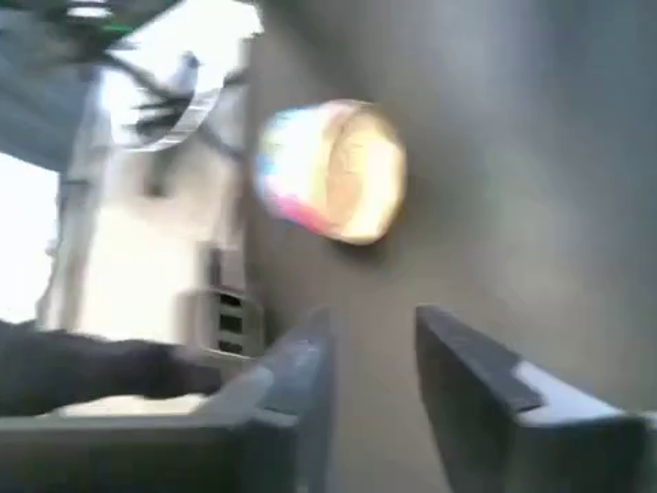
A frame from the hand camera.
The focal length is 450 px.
[request] Seen from the camera, which is farther off, point (3, 197) or point (652, 158)?
[reply] That would be point (3, 197).
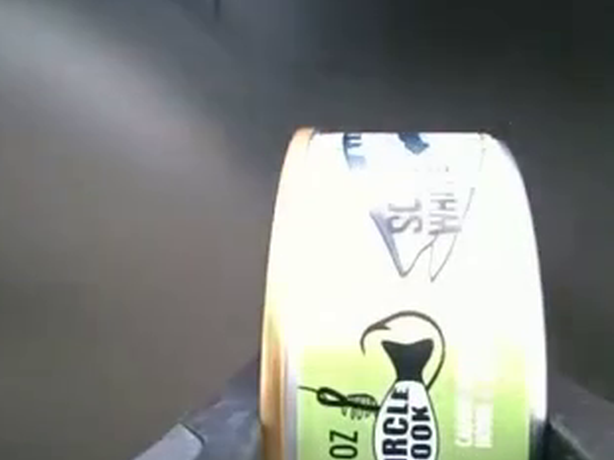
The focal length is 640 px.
[request] Seen from the camera, which is farther off, point (230, 326) or point (32, 241)?
[reply] That would be point (32, 241).
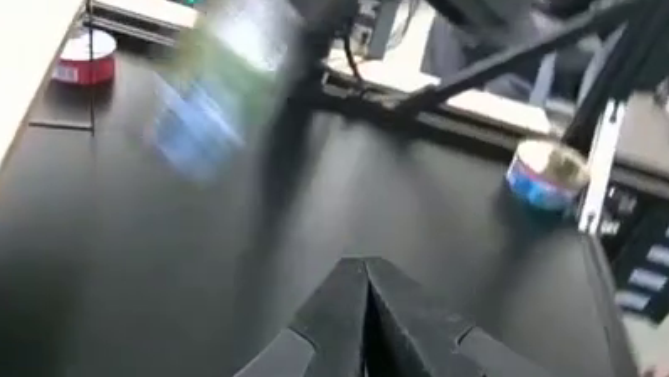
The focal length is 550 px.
[request] Seen from the camera, which is farther off, point (449, 110) or point (5, 49)?
[reply] That would be point (449, 110).
